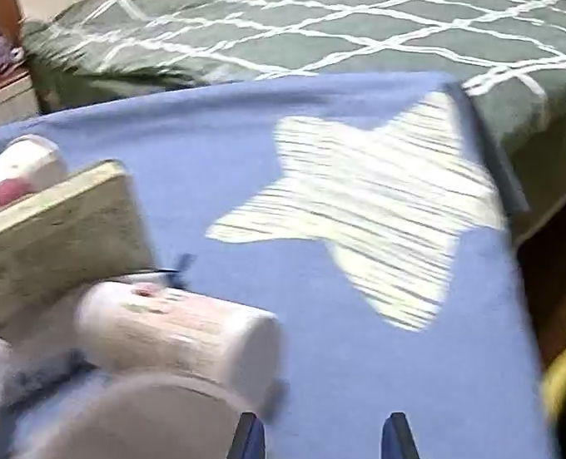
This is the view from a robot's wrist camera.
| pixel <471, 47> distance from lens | 106.0 cm. |
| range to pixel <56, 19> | 200.5 cm. |
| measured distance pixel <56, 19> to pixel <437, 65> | 179.1 cm. |
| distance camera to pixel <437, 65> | 97.0 cm. |
